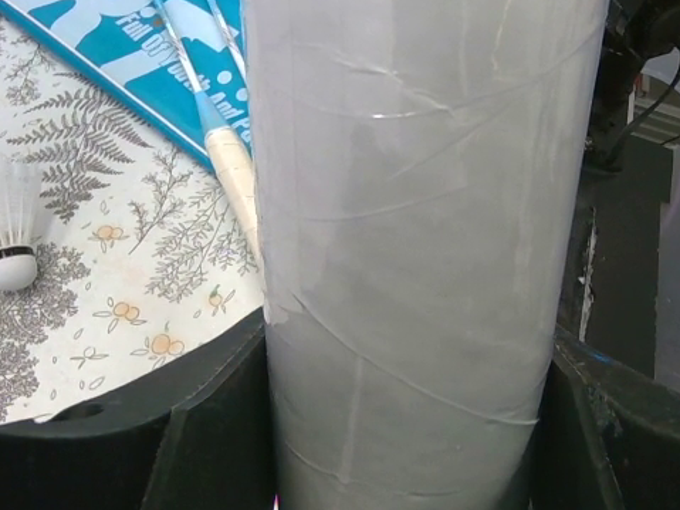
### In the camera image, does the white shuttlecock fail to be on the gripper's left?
No

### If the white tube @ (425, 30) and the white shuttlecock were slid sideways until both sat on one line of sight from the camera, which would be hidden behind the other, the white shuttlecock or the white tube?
The white shuttlecock

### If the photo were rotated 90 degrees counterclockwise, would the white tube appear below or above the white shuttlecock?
Above

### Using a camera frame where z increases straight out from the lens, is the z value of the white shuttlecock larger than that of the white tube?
Yes

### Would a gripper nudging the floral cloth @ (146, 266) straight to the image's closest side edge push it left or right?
Left

